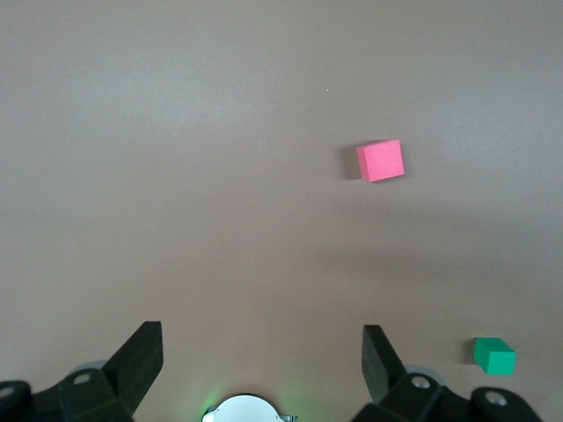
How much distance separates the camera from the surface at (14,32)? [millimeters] I'd say 589 millimeters.
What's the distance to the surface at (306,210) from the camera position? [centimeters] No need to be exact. It's about 64 centimeters away.
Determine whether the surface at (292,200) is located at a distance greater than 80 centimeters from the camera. no
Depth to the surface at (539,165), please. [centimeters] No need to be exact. 62 centimeters from the camera.
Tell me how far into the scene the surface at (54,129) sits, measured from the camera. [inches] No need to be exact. Depth: 24 inches.
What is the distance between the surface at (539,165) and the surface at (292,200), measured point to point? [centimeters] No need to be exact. 46 centimeters or so.
